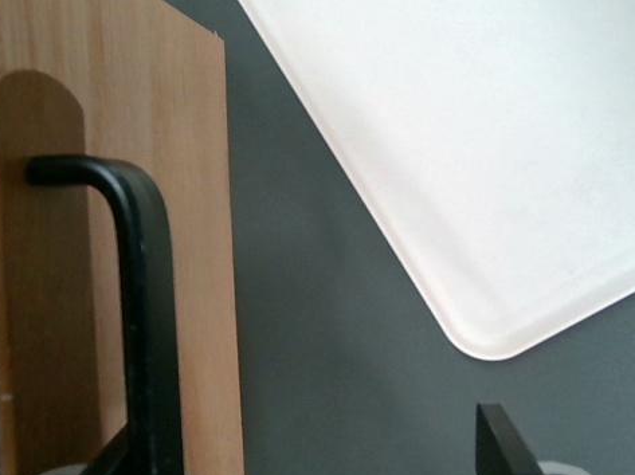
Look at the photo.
Say whether the cream tray at (521, 116) is located less than 17 cm from the camera that shot this. Yes or no?
=> No.
From the camera, how far is the surface at (192, 16)? Reply in plain English.
=> 41.2 cm.
Roughly how far is the thin black bar handle at (144, 317) from the cream tray at (521, 116) in the actual scene? Reply in plain English.
=> Somewhere around 30.0 cm.
distance from camera to the surface at (0, 269)? Reply in plain English.
=> It's about 12.7 cm away.
Guess how far the surface at (557, 324) is from the lens. Reply in plain English.
=> The depth is 33.9 cm.
I want to know how far the thin black bar handle at (144, 317) is from the camera. Reply in plain English.
=> The thin black bar handle at (144, 317) sits about 11.6 cm away.
How far does the surface at (462, 169) lie from the point of view of this shot? Reply in plain English.
=> Somewhere near 35.3 cm.
How far are the surface at (459, 227) and the surface at (557, 324) from each other? Reply in plain English.
=> Around 9.2 cm, point to point.
